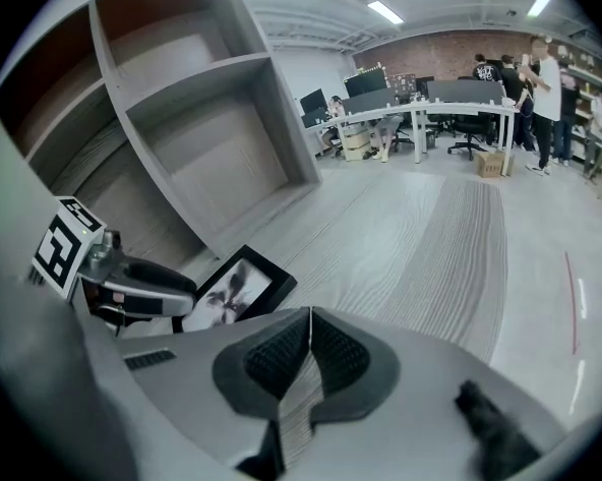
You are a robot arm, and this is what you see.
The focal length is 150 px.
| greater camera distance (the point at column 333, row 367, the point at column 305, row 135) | the point at column 305, row 135 |
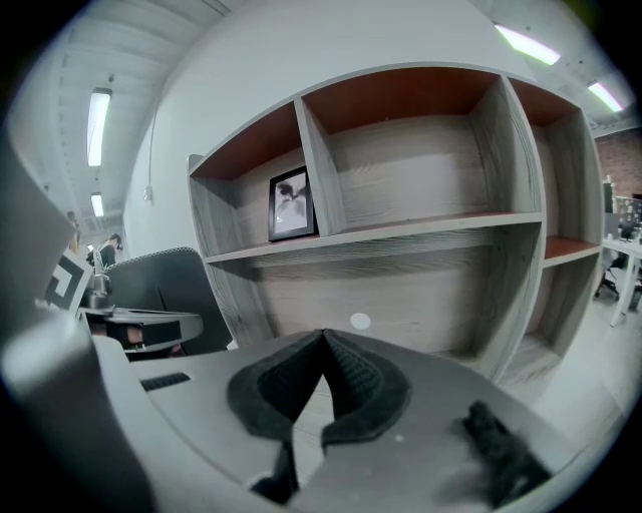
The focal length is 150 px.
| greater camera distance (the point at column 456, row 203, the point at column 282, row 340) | the point at column 456, row 203 |
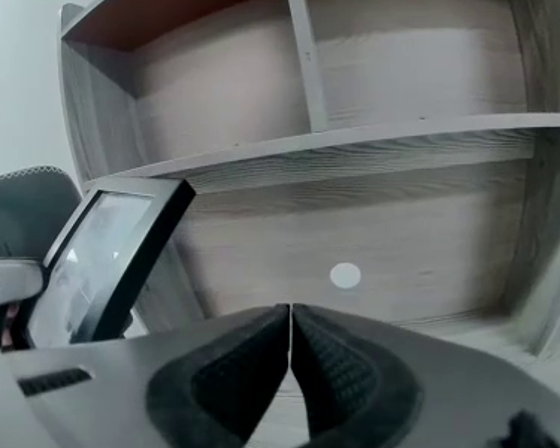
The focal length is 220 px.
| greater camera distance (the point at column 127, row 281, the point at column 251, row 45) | the point at column 251, row 45 |
